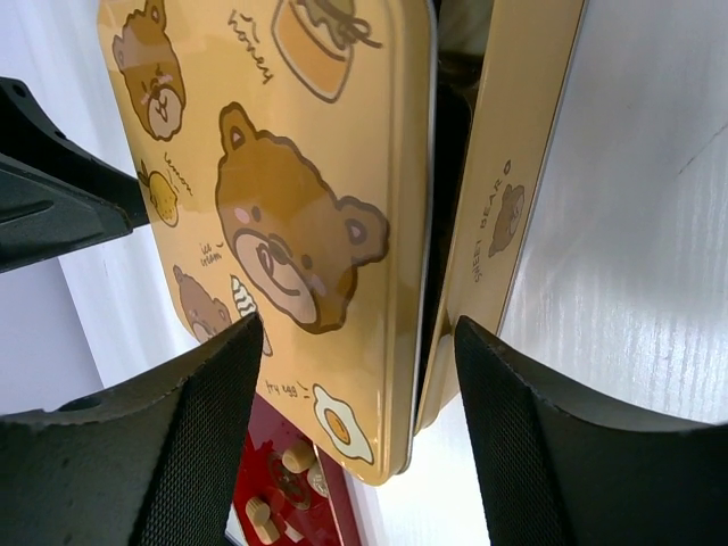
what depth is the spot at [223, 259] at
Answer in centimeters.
Approximately 19.0 centimeters.
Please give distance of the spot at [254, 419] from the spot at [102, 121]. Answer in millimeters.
300 millimeters or so.
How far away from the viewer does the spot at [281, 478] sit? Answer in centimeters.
It's about 38.3 centimeters away.
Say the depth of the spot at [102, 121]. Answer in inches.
15.8 inches.
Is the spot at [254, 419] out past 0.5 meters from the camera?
no
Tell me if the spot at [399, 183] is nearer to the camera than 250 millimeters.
yes
